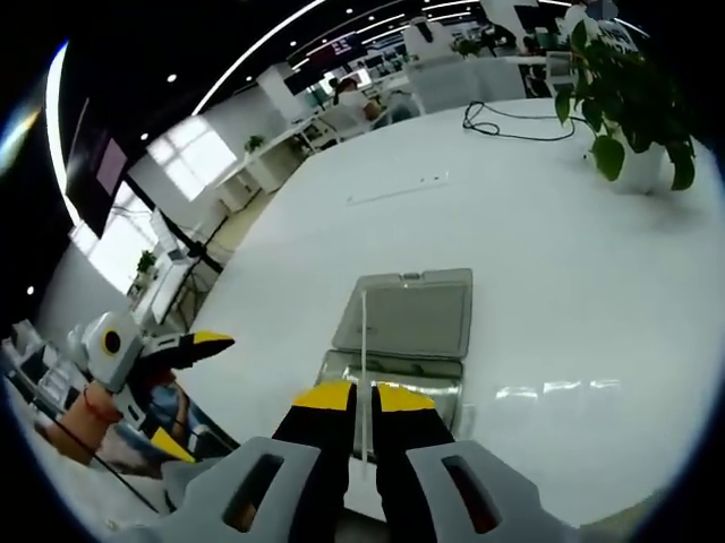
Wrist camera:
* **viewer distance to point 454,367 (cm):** 20.8
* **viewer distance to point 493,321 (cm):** 24.8
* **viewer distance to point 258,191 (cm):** 441.0
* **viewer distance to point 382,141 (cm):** 78.8
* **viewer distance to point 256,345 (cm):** 41.9
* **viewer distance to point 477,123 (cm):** 57.0
